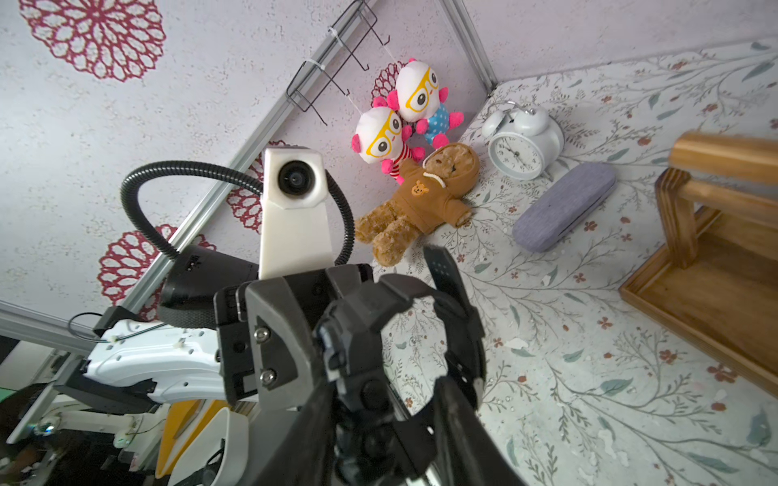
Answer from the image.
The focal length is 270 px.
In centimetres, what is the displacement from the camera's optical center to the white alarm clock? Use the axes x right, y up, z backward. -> (21.8, 14.7, -42.5)
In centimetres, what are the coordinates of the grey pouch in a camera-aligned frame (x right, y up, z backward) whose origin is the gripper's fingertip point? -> (28.7, 12.0, -29.8)
